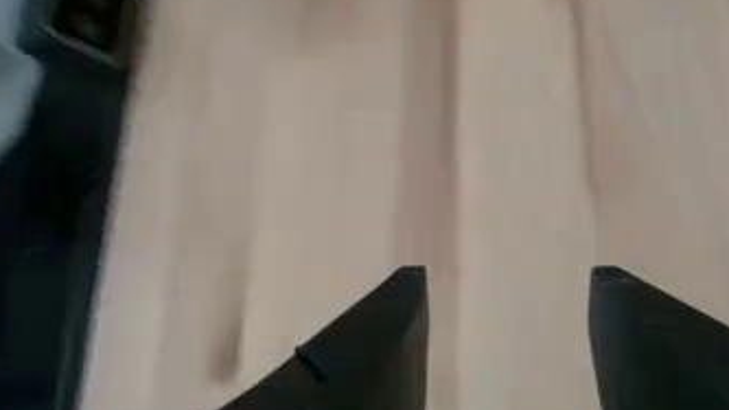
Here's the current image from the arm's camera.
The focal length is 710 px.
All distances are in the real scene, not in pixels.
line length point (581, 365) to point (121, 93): 0.285 meters.
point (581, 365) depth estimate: 0.207 meters.
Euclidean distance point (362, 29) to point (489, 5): 0.060 meters.
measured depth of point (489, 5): 0.264 meters.
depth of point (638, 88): 0.220 meters.
